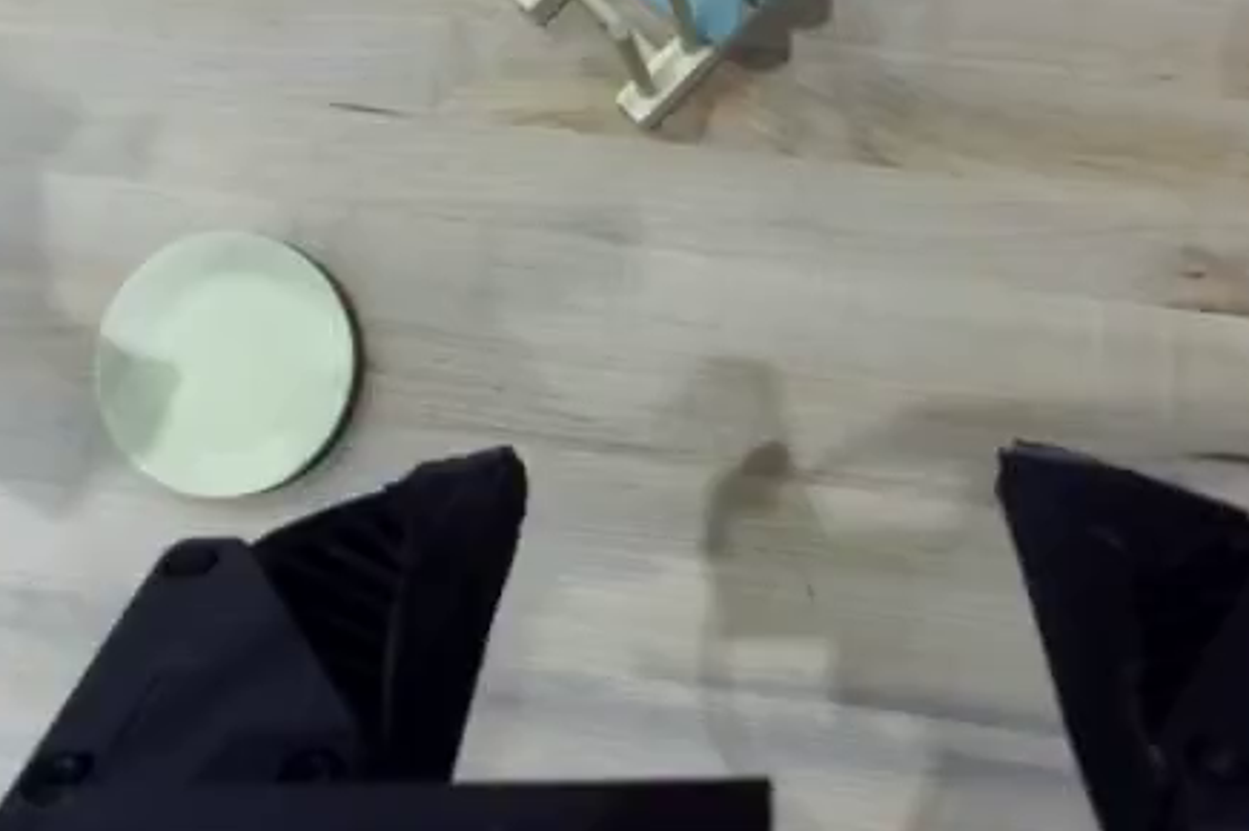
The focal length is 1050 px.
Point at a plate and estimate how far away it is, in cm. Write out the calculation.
Position in the image: (227, 365)
Edge pixels: (93, 363), (362, 363)
Size in pixels = 362 − 93 = 269 px
Physical size ≈ 12.3 cm
Distance from the camera = focal length × physical size ÷ size in pixels = 1050 × 12.3 ÷ 269 = 48.0 cm
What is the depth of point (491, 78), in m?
0.458
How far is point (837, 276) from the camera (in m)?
0.442
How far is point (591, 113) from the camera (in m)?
0.454
